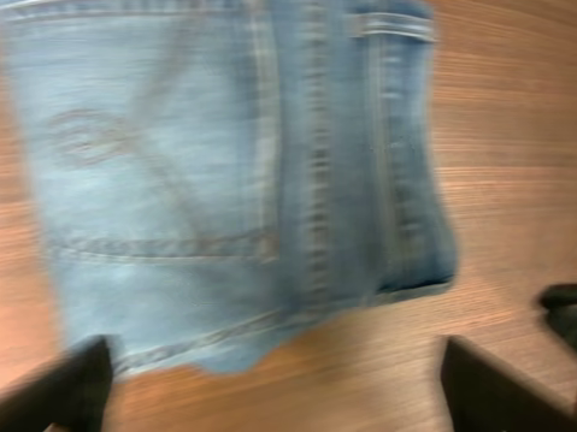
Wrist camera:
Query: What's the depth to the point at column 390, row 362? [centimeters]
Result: It's about 33.0 centimeters away.
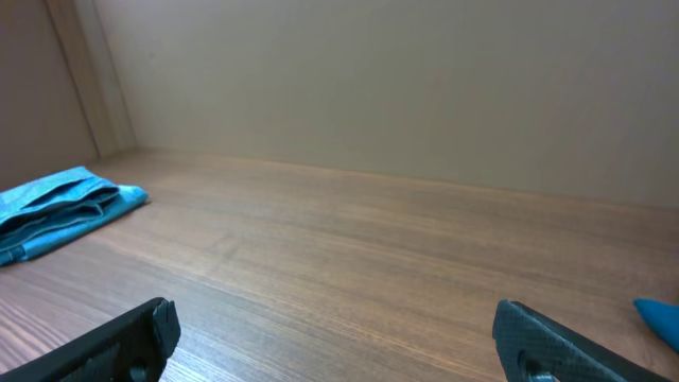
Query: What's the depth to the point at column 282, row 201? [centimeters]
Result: It's about 59.8 centimeters away.
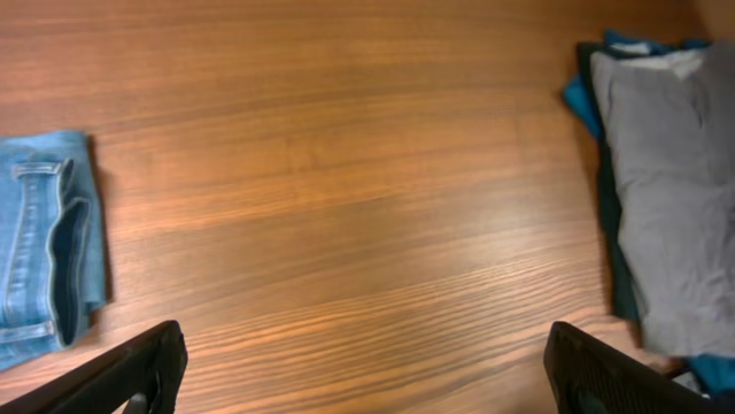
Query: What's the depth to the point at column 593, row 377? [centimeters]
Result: It's about 7.6 centimeters away.
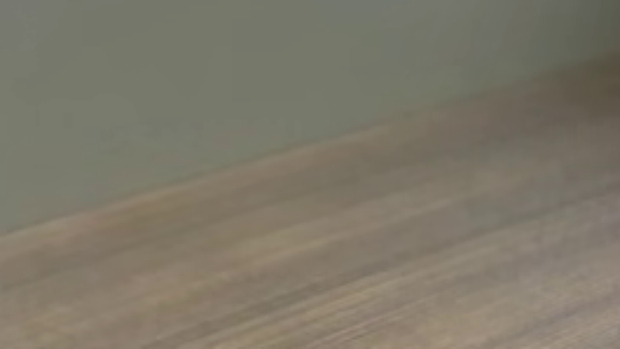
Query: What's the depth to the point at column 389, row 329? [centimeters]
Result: It's about 43.0 centimeters away.
